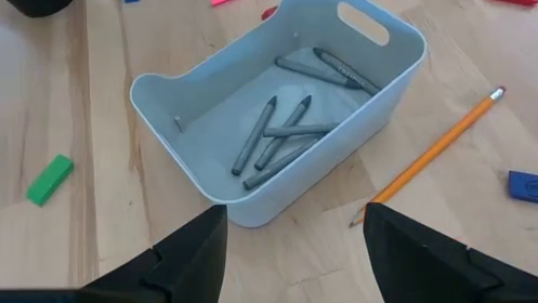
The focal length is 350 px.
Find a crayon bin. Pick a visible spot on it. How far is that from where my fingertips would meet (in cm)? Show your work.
Where the fingertips would meet: at (294, 216), depth ≈ 10.9 cm
Crayon bin: at (212, 97), depth ≈ 33.1 cm
Ahead = object depth - fingertip depth = 33.1 - 10.9 = 22.2 cm
Right of the fingertips ≈ -5.6 cm
Down from the fingertips ≈ -7.5 cm
Straight-line distance = √(ahead² + right² + down²) = √(22.2² + (-5.6)² + (-7.5)²) = 24.1 cm
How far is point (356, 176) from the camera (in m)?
0.29
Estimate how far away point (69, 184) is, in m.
0.33
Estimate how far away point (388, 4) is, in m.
0.38
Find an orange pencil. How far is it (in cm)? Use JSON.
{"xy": [489, 101], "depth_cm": 30.3}
